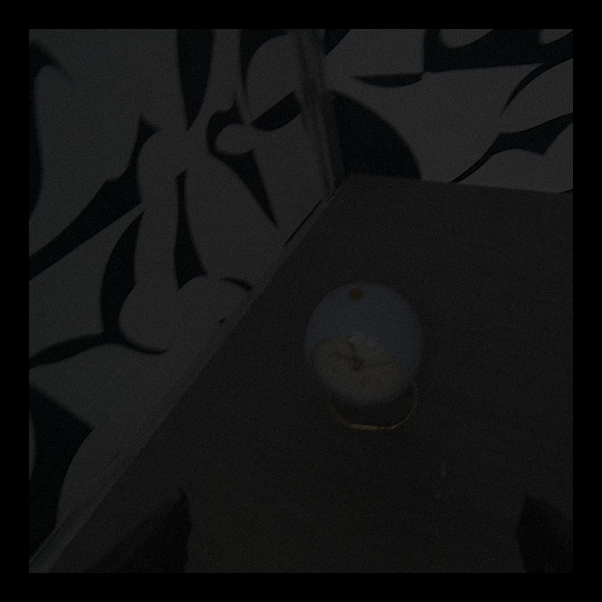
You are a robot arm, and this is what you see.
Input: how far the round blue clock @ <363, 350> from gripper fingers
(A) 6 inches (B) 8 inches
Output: A
